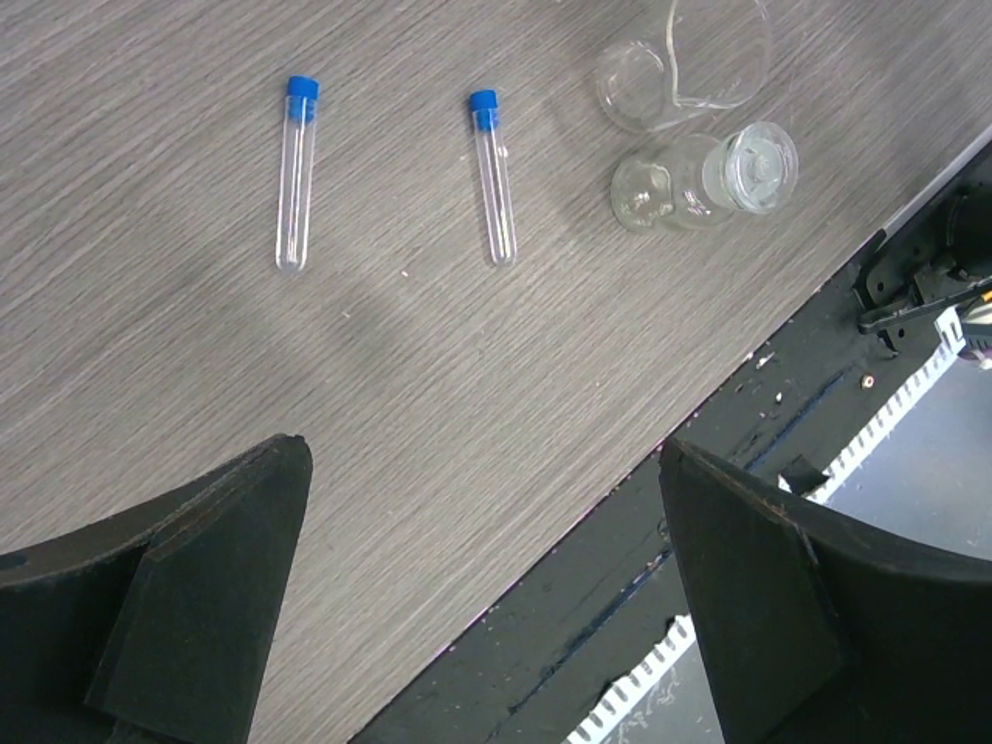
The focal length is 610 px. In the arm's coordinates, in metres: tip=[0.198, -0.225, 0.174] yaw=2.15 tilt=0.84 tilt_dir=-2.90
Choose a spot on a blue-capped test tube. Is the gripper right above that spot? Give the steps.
Blue-capped test tube: at (301, 92)
Where the gripper would land: (372, 381)
Gap right in the image ~ -0.030 m
Gap up in the image ~ 0.130 m
Image right, in the arm's axes = (cos(yaw), sin(yaw)) = (cos(2.15), sin(2.15)) = (-0.547, 0.837)
Image up, in the arm's axes = (-sin(yaw), cos(yaw)) = (-0.837, -0.547)
Move = gap right * image right + gap up * image up = -0.030 * (-0.547, 0.837) + 0.130 * (-0.837, -0.547) = (-0.092, -0.096) m
New position = tip + move = (0.198, -0.225) + (-0.092, -0.096) = (0.106, -0.321) m
Length of the move = sqrt((-0.092)**2 + (-0.096)**2) = 0.133 m
Lined up (within 0.02 m)? 0.133 >= 0.02, so no
